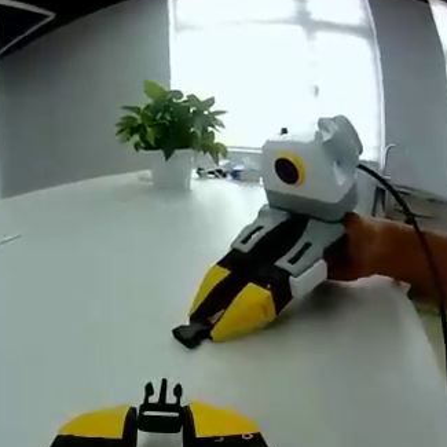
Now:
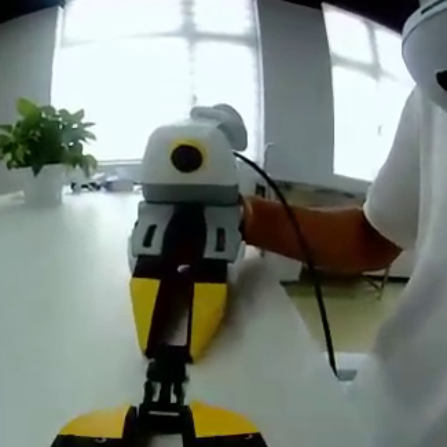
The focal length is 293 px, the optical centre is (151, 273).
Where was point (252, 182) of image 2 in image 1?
[371, 186]
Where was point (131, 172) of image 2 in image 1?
[257, 162]
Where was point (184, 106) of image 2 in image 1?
[306, 97]
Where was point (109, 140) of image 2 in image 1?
[231, 127]
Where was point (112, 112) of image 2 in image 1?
[238, 99]
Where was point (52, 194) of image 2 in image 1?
[182, 179]
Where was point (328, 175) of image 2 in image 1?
[444, 184]
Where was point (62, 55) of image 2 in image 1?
[178, 39]
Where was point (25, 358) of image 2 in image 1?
[191, 367]
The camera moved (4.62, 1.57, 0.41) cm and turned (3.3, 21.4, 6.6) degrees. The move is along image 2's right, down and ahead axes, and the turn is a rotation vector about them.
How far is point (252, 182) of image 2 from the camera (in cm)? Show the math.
Same point in image 1: (371, 186)
Lens distortion: too large to triangulate
Estimated depth ≈ 213.2 cm
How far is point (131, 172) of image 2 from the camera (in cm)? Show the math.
Same point in image 1: (257, 162)
Lens distortion: too large to triangulate
Estimated depth ≈ 221.3 cm
